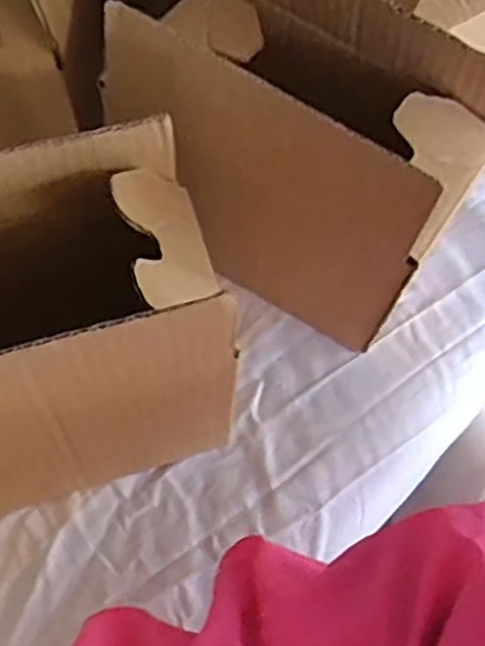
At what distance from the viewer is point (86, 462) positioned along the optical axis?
36.4cm

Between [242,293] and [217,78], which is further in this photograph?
[242,293]

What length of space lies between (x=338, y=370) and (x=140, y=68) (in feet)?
0.657

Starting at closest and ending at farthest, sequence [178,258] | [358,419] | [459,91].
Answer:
[178,258] → [459,91] → [358,419]

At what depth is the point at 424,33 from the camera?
13.68 inches

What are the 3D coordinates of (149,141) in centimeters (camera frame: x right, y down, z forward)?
(-3.9, -7.5, 32.0)

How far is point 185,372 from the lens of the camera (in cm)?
31.2

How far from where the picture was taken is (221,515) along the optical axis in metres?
0.399

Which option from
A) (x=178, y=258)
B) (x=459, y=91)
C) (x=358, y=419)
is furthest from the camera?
(x=358, y=419)

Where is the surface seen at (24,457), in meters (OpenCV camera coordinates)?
(-0.099, 0.062, 0.337)

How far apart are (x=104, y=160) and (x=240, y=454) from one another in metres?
0.182

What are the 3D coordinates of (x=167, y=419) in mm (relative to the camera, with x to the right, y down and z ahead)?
(-35, 46, 349)

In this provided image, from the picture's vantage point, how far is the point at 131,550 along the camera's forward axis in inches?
15.27

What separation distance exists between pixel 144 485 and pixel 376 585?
0.180 meters

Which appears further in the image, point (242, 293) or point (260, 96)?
point (242, 293)

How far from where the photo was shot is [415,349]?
456mm

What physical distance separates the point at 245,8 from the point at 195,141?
0.086m

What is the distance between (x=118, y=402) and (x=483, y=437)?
0.359m

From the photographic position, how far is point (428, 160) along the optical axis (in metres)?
0.360

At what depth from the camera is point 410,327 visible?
461 mm

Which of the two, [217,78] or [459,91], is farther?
[459,91]

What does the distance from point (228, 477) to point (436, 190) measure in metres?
0.194

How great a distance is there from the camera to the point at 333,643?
0.801 feet
